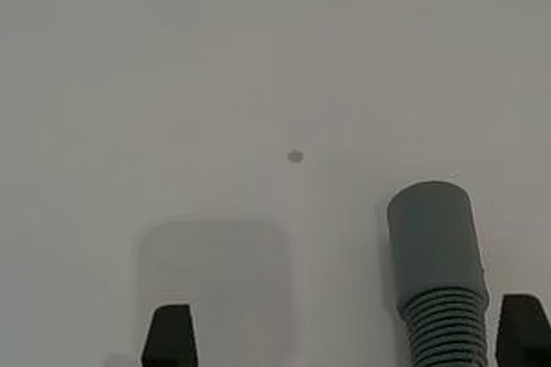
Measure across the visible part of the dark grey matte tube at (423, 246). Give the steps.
True span ≈ 2.4 cm
Endpoints: (392, 250), (477, 240)
Apparent span = sqrt((477 - 392)^2 + (250 - 240)^2) = 86 px
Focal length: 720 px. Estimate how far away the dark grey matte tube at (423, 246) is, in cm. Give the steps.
Distance = focal length * true span / apparent span = 720 * 2.4 / 86 = 20.1 cm
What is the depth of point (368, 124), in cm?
25.8
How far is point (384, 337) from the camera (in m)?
0.216
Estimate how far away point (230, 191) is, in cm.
24.2
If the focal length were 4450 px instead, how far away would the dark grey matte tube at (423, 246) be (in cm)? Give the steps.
Distance = focal length * true span / apparent span = 4450 * 2.4 / 86 = 124.2 cm
